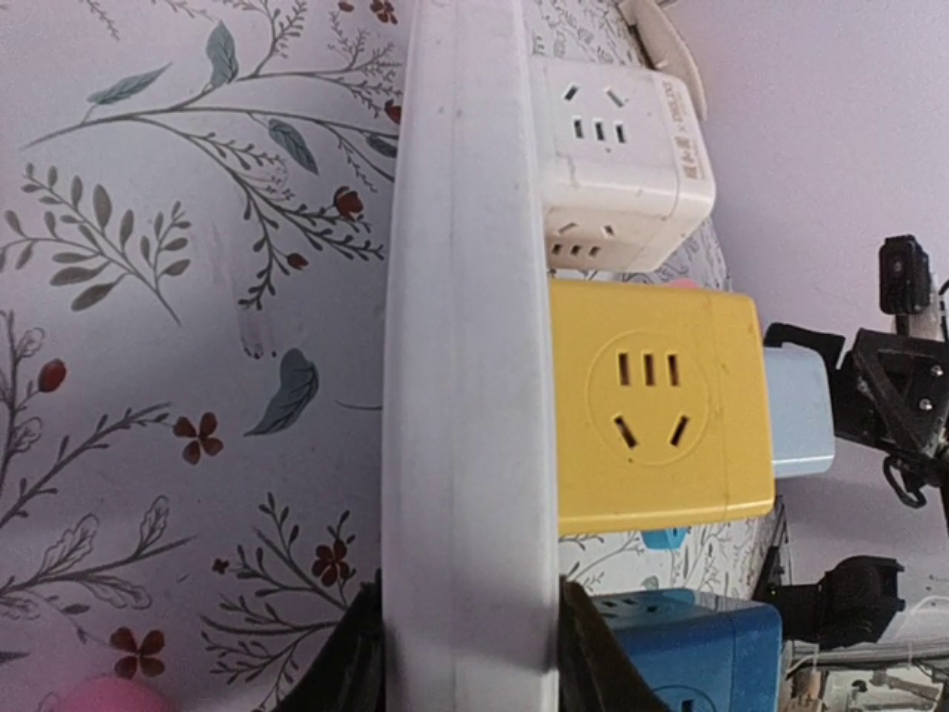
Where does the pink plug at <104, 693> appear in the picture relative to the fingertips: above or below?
In the picture, the pink plug at <104, 693> is below the fingertips.
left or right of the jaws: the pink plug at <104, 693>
From what I can see, left.
